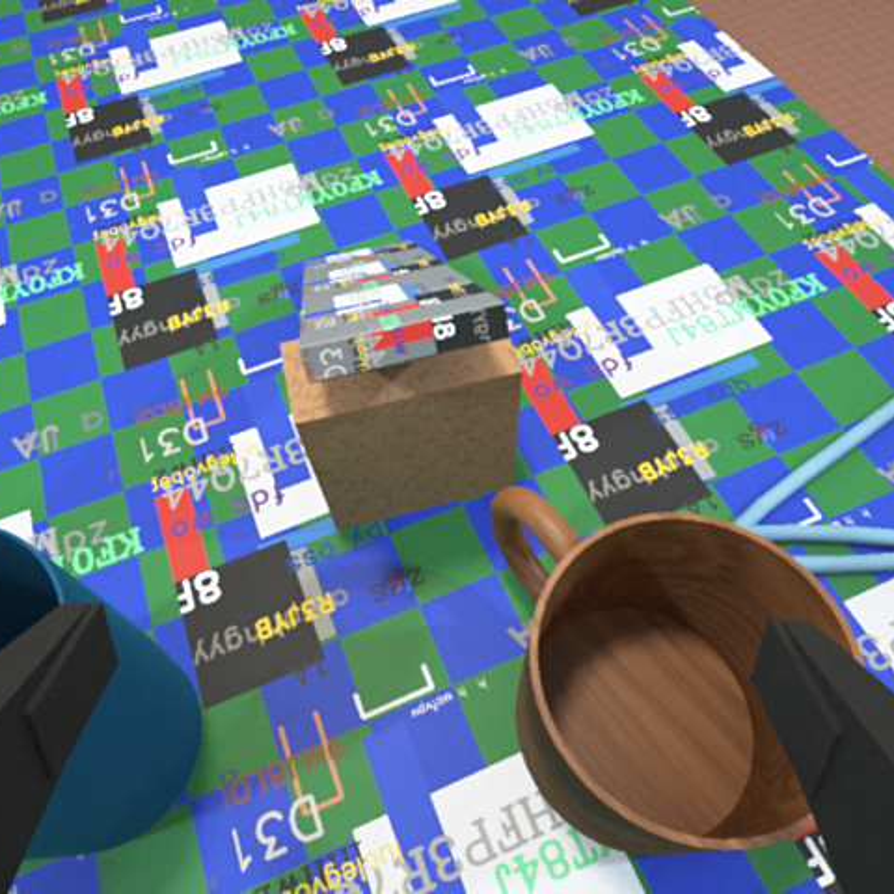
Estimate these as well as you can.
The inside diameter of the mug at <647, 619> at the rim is 7cm.
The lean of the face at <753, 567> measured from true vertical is 0 degrees.
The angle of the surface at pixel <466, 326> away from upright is 37 degrees.
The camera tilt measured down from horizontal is 59 degrees.
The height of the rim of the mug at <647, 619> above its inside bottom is 7cm.
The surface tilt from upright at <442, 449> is 0 degrees.
